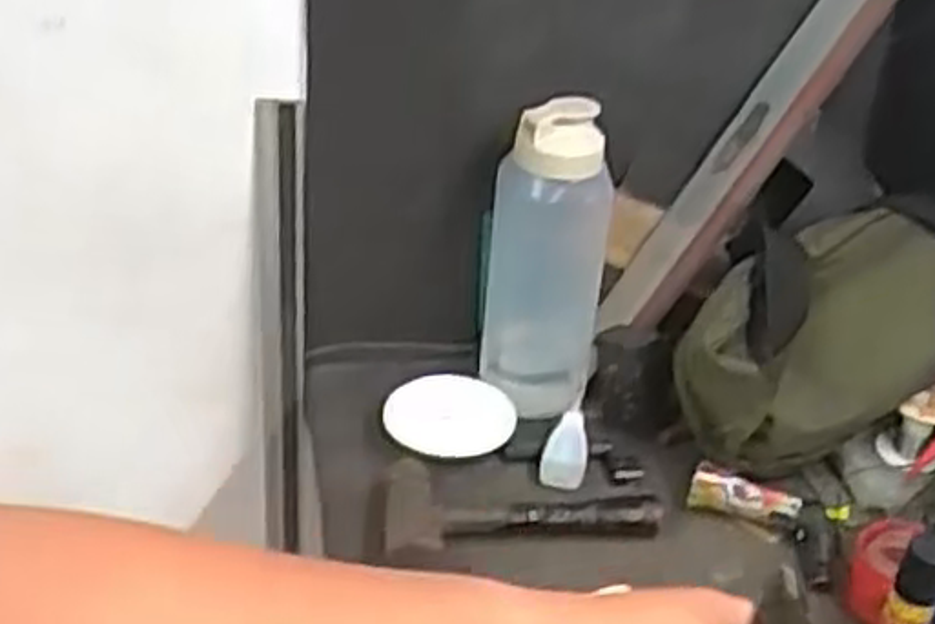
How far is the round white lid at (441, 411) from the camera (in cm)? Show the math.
Edge pixels: (380, 417), (518, 417)
Real size ~ 11.0 cm
Size in the image = 518 - 380 = 138 px
Focal length ~ 1260 px
Distance = focal length * real size / size in the image = 1260 * 11.0 / 138 = 100.4 cm
